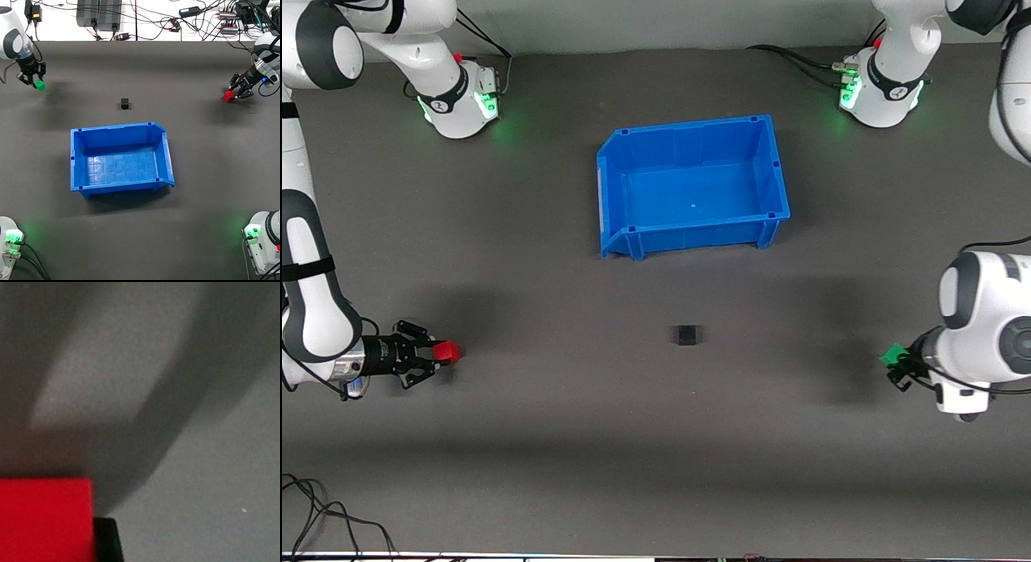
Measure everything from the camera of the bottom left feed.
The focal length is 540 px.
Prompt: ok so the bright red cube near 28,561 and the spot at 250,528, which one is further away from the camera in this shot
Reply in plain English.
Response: From the camera's viewpoint, the farther of the bright red cube near 28,561 and the spot at 250,528 is the spot at 250,528.

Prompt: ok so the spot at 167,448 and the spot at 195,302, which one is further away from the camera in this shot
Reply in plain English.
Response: From the camera's viewpoint, the farther of the spot at 167,448 and the spot at 195,302 is the spot at 167,448.

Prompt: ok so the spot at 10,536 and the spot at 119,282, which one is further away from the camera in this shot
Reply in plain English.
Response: From the camera's viewpoint, the farther of the spot at 10,536 and the spot at 119,282 is the spot at 10,536.

